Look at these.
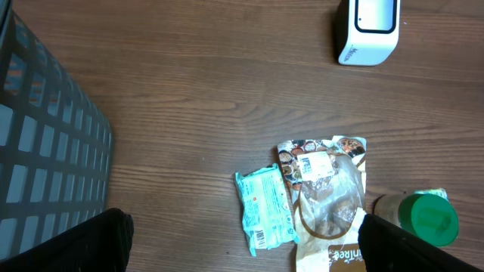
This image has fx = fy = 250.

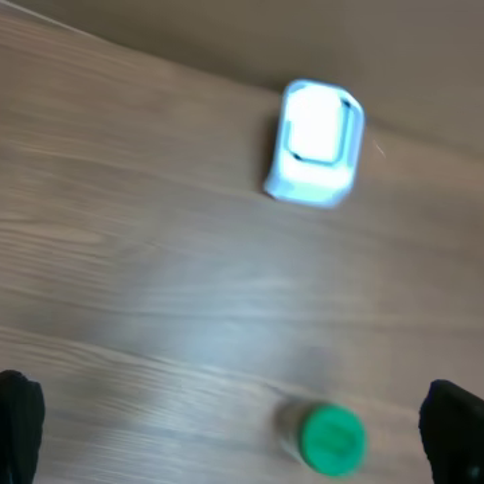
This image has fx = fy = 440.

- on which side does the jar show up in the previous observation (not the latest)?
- right
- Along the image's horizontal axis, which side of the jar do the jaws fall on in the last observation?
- left
